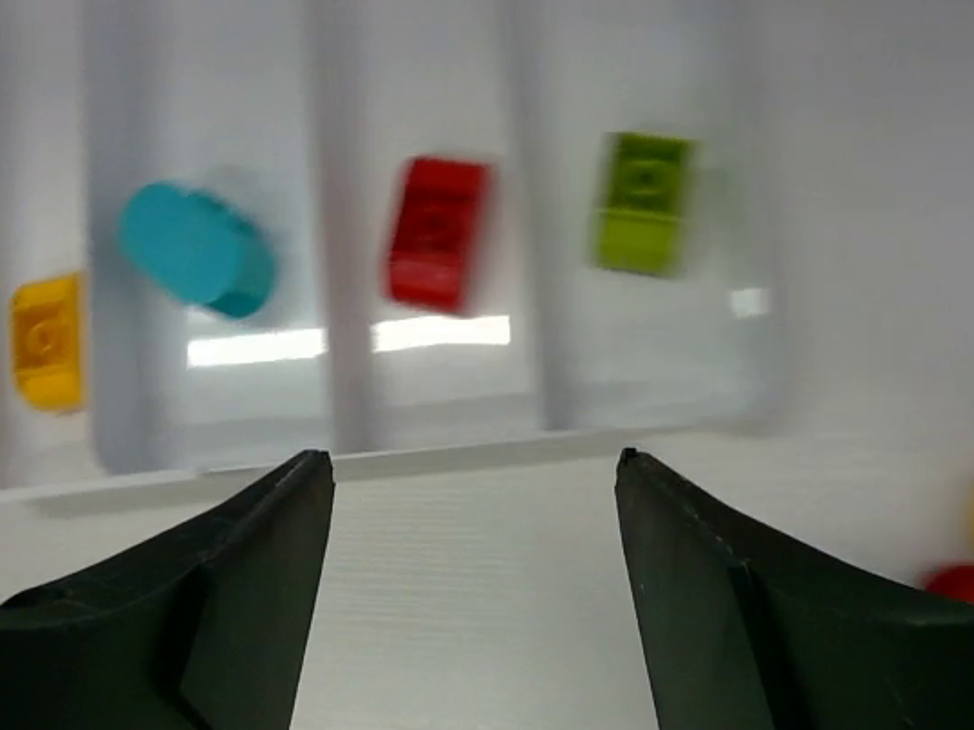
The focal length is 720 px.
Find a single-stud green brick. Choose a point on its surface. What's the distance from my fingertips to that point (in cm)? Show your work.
Where the fingertips would meet: pixel (471, 467), depth ≈ 14.9 cm
Single-stud green brick: pixel (647, 176), depth ≈ 25.9 cm
Forward = object depth - fingertip depth = 25.9 - 14.9 = 11.0 cm
Right of the fingertips ≈ 6.4 cm
Down from the fingertips ≈ -9.0 cm
Distance = √(forward² + right² + down²) = √(11.0² + 6.4² + (-9.0)²) = 15.6 cm
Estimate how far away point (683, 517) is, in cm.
10.1
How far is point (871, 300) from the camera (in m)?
0.259
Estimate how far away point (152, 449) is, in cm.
31.0
